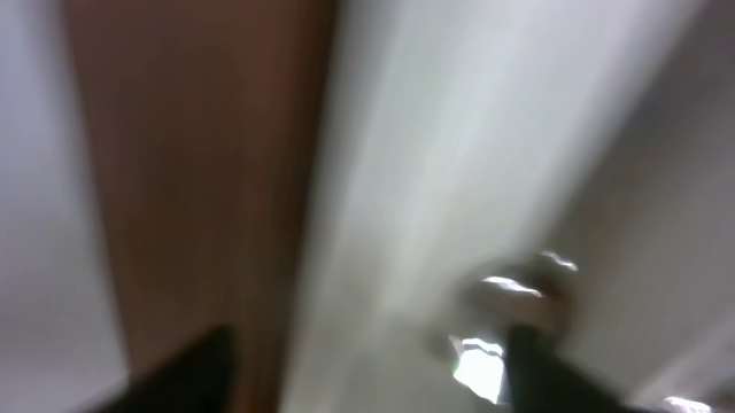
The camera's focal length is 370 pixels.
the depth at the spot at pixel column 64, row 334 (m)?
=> I'd estimate 0.277 m.
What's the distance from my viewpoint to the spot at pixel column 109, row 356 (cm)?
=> Around 33.2 cm.
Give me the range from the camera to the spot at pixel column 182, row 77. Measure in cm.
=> Roughly 17.7 cm.
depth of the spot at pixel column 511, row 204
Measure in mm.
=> 149 mm.
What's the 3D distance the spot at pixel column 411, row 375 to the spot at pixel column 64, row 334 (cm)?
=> It's about 26.1 cm.
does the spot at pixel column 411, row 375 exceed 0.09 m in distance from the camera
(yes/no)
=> Yes
